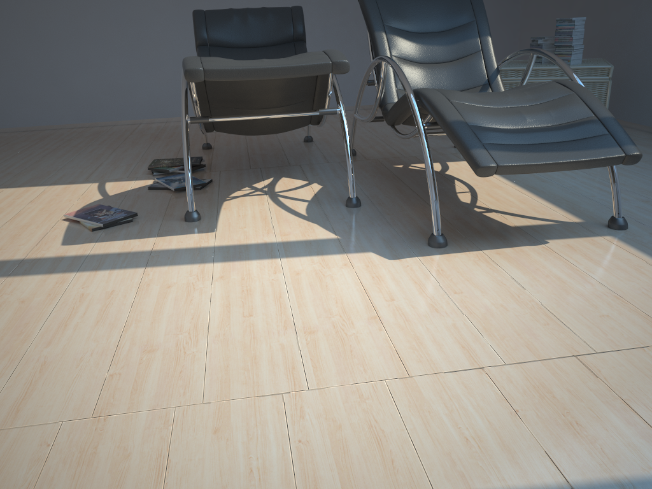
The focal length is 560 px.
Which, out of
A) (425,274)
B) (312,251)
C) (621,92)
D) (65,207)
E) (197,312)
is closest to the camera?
(197,312)

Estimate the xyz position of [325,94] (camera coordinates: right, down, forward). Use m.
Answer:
(0.00, -0.78, 2.95)

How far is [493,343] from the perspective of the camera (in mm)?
1513

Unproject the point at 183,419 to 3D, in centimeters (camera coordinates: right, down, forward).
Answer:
(-32, 39, 127)

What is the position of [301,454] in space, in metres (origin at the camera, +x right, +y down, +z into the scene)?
(-0.05, 0.43, 1.15)

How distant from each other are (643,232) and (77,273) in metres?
2.18

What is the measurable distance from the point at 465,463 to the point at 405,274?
91cm

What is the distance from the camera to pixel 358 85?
226 inches

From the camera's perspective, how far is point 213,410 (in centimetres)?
129

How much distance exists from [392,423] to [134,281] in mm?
1152

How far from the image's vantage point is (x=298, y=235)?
2.37 metres

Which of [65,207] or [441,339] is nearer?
[441,339]

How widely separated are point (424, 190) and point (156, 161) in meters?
1.73

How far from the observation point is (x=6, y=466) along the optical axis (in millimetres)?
1151

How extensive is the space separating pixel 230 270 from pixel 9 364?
77 centimetres

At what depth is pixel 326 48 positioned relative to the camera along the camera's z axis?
5.57 m

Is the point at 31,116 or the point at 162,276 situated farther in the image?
the point at 31,116

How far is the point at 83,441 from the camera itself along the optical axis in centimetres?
121

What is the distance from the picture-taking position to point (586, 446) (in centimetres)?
114

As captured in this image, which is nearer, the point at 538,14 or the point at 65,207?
the point at 65,207

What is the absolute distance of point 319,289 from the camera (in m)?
1.87

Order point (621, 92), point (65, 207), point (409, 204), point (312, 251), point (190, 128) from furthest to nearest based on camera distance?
1. point (190, 128)
2. point (621, 92)
3. point (65, 207)
4. point (409, 204)
5. point (312, 251)

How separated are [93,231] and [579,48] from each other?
3.21 meters
